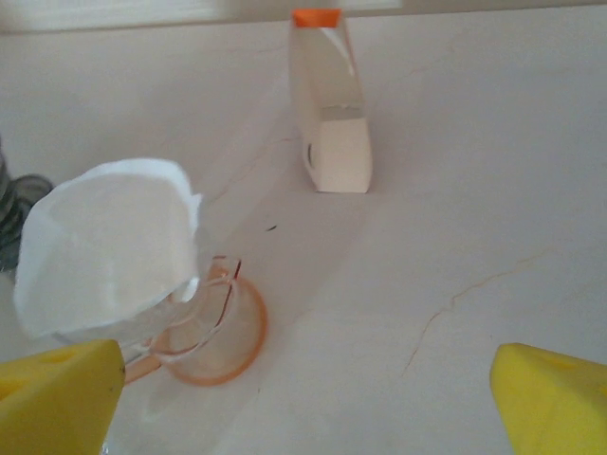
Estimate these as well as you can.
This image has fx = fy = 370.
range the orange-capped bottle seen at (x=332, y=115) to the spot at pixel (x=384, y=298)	8.5 inches
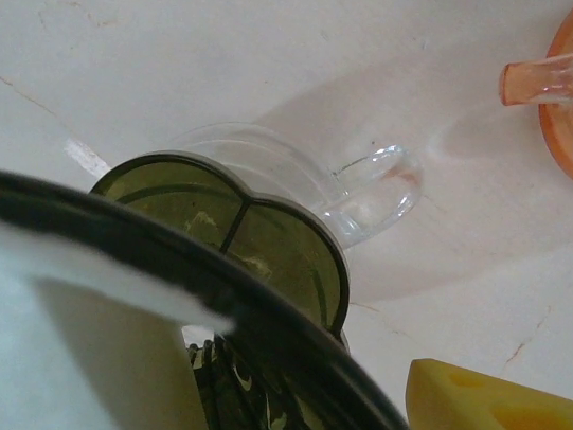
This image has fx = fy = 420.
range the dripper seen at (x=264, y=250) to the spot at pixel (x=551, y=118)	5.8 inches
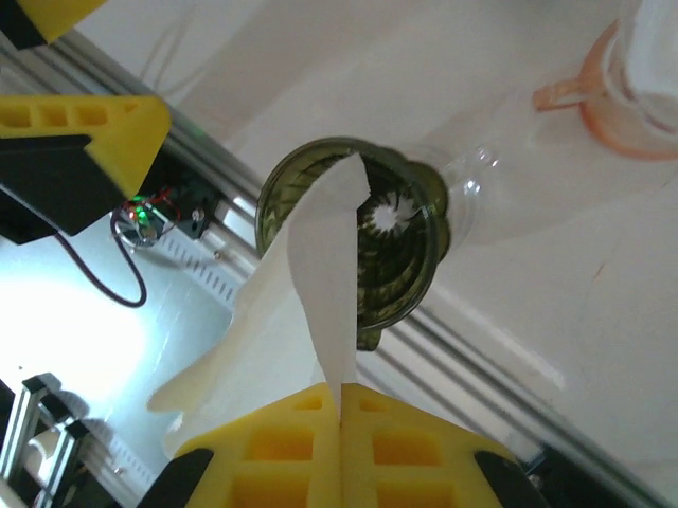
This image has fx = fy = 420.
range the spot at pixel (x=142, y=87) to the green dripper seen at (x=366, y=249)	14.2 inches
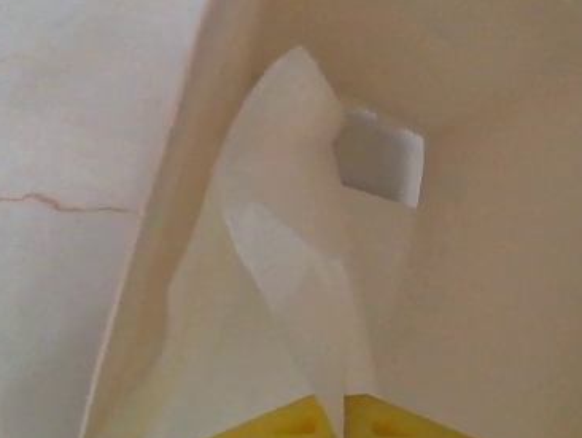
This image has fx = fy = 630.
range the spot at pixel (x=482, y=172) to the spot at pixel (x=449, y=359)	1.3 inches
